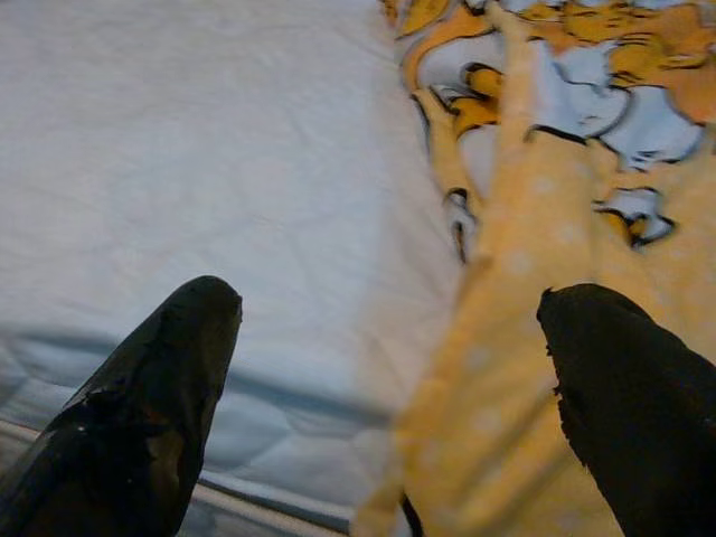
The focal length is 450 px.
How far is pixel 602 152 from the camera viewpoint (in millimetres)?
391

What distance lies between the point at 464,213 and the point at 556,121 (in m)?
0.091

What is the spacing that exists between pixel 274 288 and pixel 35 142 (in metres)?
0.347

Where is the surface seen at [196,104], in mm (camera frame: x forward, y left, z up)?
(517, 187, 181)

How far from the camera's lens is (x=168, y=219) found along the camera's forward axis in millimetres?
376

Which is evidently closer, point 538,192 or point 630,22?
point 538,192

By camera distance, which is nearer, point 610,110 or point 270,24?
point 610,110

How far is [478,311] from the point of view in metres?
0.199

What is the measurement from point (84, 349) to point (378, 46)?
0.521 metres

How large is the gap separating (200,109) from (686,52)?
0.573m

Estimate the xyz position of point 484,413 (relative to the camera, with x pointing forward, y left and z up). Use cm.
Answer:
(18.9, -5.2, -6.3)

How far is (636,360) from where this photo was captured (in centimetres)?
7.2

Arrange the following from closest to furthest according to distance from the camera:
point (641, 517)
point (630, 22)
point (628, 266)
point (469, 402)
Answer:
point (641, 517), point (469, 402), point (628, 266), point (630, 22)

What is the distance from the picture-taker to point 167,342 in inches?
2.84

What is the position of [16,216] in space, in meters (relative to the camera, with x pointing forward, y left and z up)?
(0.389, 0.296, 0.040)

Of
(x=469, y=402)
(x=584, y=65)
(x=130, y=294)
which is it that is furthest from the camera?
(x=584, y=65)

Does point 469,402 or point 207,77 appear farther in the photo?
point 207,77

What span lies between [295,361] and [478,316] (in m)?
0.125

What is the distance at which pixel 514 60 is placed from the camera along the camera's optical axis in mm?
303

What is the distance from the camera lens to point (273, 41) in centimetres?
65.0

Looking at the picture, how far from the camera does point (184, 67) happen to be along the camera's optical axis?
23.36 inches

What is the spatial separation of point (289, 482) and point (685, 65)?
58.8cm

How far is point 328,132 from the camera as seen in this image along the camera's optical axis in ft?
1.512
